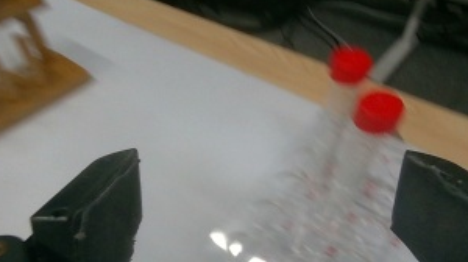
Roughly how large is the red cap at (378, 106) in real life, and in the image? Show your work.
Actual span ≈ 1.8 cm
Edges: (378, 92), (378, 133)
Span in the image = 133 − 92 = 41 px
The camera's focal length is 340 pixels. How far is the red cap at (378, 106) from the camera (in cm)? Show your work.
Distance from the camera = focal length × actual span ÷ span in the image = 340 × 1.8 ÷ 41 = 14.9 cm
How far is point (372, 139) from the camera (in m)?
0.157
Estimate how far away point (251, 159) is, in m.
0.295
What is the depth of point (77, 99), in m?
0.353
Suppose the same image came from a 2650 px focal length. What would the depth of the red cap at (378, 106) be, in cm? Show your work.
Distance from the camera = focal length × actual span ÷ span in the image = 2650 × 1.8 ÷ 41 = 116.3 cm
